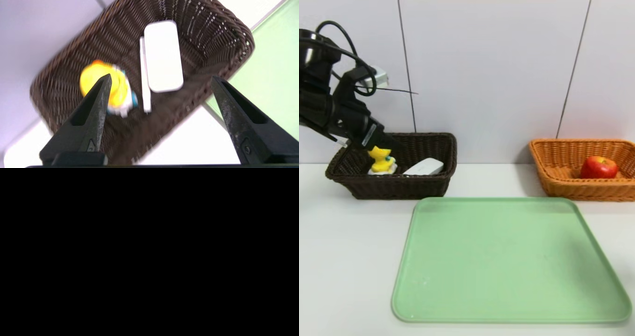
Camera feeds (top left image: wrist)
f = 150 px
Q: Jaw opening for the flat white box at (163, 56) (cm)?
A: approximately 6.1 cm
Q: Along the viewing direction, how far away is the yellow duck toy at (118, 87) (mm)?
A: approximately 220 mm
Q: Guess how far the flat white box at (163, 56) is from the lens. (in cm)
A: approximately 26.8 cm
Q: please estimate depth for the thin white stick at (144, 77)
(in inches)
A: approximately 11.4 in
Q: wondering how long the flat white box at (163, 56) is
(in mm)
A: approximately 132 mm
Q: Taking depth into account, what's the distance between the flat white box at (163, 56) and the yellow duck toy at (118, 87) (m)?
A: approximately 0.102 m
